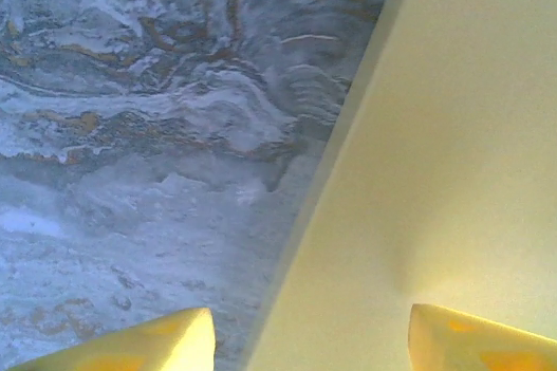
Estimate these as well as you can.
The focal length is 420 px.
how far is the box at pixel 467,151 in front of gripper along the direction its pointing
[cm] 4
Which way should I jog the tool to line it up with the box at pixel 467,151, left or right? right
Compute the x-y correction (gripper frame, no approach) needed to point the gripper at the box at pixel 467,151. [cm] right: 4; up: 3
